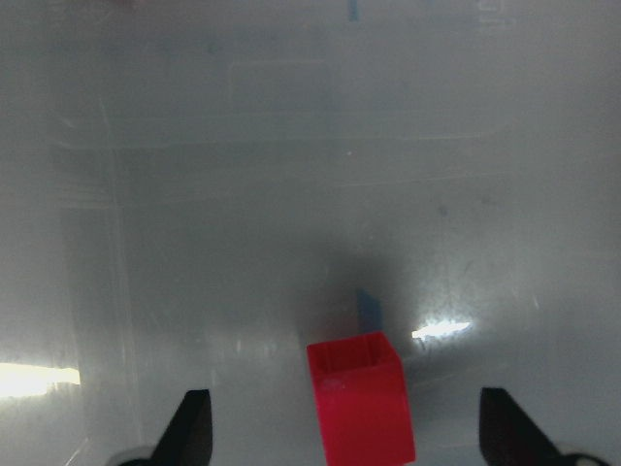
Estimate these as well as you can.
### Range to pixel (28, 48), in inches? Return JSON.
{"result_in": 6.6}

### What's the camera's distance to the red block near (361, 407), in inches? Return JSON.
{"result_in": 6.0}

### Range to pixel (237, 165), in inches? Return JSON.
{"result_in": 7.0}

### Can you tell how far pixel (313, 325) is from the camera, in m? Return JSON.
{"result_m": 0.186}

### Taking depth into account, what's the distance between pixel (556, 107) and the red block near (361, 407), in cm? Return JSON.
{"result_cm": 14.2}

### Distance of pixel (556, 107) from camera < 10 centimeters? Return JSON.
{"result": false}

